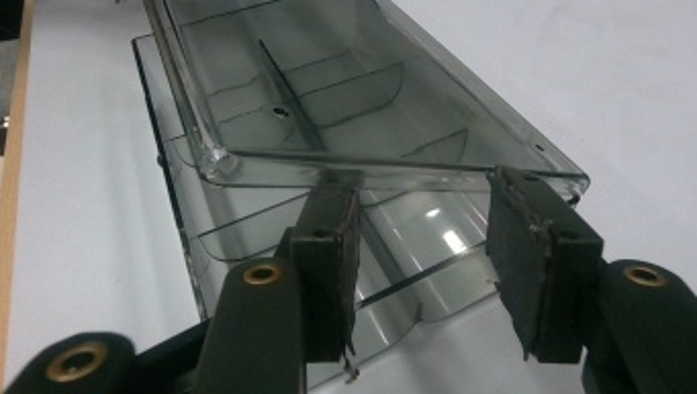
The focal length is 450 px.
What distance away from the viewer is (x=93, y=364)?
2.32 inches

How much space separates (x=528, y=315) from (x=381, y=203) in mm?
124

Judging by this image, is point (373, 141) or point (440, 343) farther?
point (373, 141)

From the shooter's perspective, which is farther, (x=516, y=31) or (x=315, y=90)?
(x=516, y=31)

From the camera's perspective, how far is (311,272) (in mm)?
77

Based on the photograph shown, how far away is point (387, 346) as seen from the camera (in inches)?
6.33

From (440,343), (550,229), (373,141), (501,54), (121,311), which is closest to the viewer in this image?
(550,229)

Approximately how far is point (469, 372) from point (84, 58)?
305 mm

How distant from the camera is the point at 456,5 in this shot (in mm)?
315

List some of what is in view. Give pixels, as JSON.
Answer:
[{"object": "lid", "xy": [358, 70]}]

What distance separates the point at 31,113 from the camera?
26.9 cm

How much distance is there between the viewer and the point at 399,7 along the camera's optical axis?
31.9 cm

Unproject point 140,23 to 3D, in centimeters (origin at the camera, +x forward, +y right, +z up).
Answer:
(32.7, -15.0, 12.6)

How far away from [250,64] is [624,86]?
0.708 ft

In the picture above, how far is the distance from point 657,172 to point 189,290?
219 millimetres

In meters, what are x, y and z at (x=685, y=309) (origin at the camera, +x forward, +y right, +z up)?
(0.060, 0.048, -0.016)

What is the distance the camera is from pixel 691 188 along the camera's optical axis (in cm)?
19.5

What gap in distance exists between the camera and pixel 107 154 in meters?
0.241
